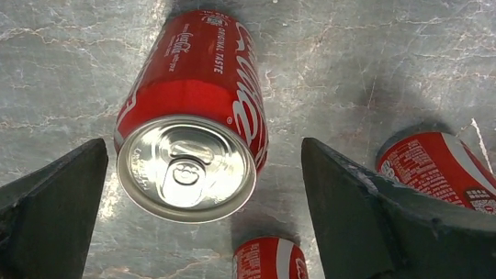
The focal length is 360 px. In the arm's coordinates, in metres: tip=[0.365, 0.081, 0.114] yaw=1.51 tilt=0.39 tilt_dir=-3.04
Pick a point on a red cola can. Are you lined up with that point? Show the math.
Red cola can: pixel (195, 93)
Going straight down, the gripper lands at: (201, 142)
Offset right in the picture ≈ -0.002 m
Offset up in the picture ≈ 0.026 m
Picture right, in the arm's axes = (cos(yaw), sin(yaw)) = (cos(1.51), sin(1.51)) = (0.061, 0.998)
Picture up, in the arm's axes = (-sin(yaw), cos(yaw)) = (-0.998, 0.061)
Move = offset right · picture right + offset up · picture up = -0.002 · (0.061, 0.998) + 0.026 · (-0.998, 0.061) = (-0.026, 0.000) m
Target = tip + move = (0.365, 0.081) + (-0.026, 0.000) = (0.339, 0.081) m
Distance to move = √((-0.026)² + 0.000²) = 0.026 m
Lined up (within 0.02 m)? 0.026 ≥ 0.02, so no
